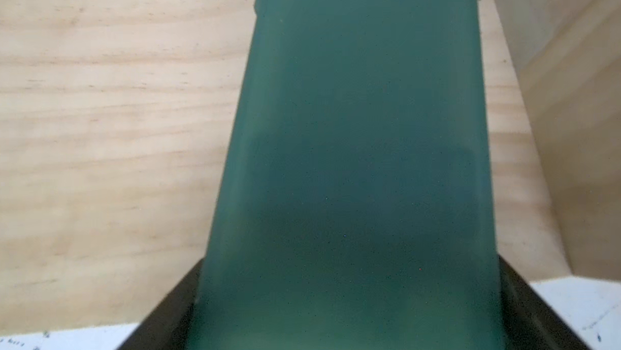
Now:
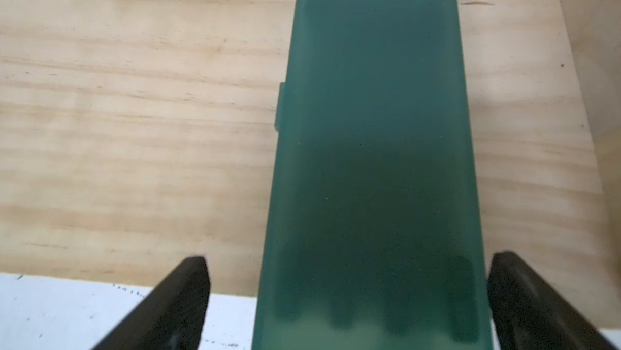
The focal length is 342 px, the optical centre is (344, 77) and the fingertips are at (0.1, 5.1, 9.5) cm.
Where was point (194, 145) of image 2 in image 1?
[39, 143]
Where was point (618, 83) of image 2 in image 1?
[535, 3]
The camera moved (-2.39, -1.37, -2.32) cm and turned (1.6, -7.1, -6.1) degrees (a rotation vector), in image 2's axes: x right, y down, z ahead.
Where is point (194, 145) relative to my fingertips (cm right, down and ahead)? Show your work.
Match in image 1: (39, 143)
Lens distortion: small
With the camera's turn undone = (39, 143) rotated by (-1.6, 7.1, 6.1) degrees = (102, 118)
Shift in x = 102 − 194 = -92 px
Pixels from centre = 102 − 344 = -242 px
Depth = (focal length × move right − pixels from centre × move ahead) / shift = (342 × (-2.39) − (-242) × (-2.32)) / (-92) = (-817.38 − 561.44) / (-92) = -1378.82 / (-92) = 15.0 cm
Right of the camera ≈ -6.6 cm
Down from the camera ≈ 2.8 cm
Offset = (right, down, depth) − fingertips = (-6.6, 2.8, 15.0) − (0.1, 5.1, 9.5) = (-6.7, -2.3, 5.5) cm
Would closing now pinch that exact spot? no
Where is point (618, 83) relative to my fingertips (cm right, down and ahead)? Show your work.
Match in image 1: (535, 3)
Lens distortion: small, but non-square pixels can throw off triangulation
Estimated depth ≈ 12.3 cm
Right of the camera = (x − centre x) × depth / focal length = (618 − 344) × 12.3 / 342 = 9.9 cm
Down from the camera = (y − centre y) × depth / focal length = (83 − 77) × 12.3 / 342 = 0.2 cm
Offset = (right, down, depth) − fingertips = (9.9, 0.2, 12.3) − (0.1, 5.1, 9.5) = (9.8, -4.9, 2.8) cm
Would closing now pinch that exact spot? no
